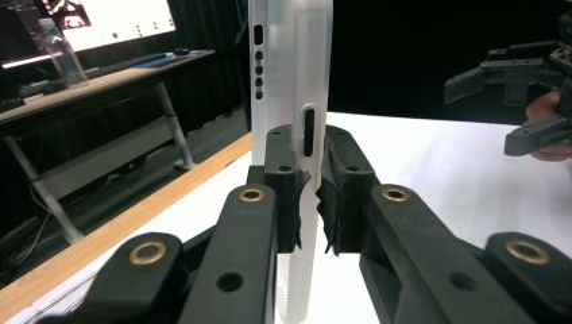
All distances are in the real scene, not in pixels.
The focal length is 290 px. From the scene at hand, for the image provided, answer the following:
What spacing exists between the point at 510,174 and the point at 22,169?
66.75 inches

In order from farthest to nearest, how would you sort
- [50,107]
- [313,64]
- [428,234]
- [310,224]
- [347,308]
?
[50,107]
[347,308]
[310,224]
[313,64]
[428,234]

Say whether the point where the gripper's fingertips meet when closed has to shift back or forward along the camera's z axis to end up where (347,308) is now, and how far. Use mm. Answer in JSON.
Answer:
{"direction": "forward", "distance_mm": 150}

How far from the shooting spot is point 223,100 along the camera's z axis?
2.567 metres

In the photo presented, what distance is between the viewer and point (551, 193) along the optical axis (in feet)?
1.138

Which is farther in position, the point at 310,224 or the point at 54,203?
the point at 54,203

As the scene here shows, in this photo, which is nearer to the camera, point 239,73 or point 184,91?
point 239,73

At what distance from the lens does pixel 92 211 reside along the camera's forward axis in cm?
167.4

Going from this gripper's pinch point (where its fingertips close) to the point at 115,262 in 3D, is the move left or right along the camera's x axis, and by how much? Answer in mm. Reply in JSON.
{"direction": "left", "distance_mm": 44}

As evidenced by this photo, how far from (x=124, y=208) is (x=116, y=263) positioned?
183.5 cm

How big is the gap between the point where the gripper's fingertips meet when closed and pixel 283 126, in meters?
0.023

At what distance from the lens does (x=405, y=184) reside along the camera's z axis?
1.331ft

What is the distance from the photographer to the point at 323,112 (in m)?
0.092

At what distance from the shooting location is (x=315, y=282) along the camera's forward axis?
11.47 inches

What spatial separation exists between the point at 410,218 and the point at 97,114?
197.2cm

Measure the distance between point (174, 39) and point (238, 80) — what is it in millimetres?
683

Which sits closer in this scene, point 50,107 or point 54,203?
point 50,107

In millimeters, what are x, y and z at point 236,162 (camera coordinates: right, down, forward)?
(-89, 2, 542)

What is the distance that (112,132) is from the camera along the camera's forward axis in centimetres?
176.3

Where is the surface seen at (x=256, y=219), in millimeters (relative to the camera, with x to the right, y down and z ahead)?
(-6, 13, 67)

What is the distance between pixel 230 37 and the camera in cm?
244.3

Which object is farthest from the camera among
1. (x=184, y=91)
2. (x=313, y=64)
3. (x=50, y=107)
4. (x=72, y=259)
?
(x=184, y=91)

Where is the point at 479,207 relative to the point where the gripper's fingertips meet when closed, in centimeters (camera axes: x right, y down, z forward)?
(22.2, 4.8, 23.3)

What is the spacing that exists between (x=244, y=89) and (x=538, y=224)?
1384 mm

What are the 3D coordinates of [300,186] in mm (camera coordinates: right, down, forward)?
(5, 9, 98)

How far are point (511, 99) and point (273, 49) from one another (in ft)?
1.011

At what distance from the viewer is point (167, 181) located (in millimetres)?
1846
